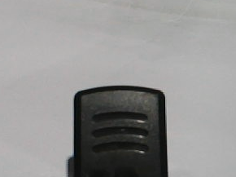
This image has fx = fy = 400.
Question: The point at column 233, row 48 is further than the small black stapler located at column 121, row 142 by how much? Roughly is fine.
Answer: 11 centimetres

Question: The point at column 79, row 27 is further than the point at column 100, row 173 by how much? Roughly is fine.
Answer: 14 centimetres

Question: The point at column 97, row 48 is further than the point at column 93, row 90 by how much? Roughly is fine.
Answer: 11 centimetres

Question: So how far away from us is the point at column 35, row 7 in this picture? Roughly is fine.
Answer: 26 centimetres

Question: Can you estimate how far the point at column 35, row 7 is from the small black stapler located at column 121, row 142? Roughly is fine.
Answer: 16 centimetres

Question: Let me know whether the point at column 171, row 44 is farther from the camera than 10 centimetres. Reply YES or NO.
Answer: YES

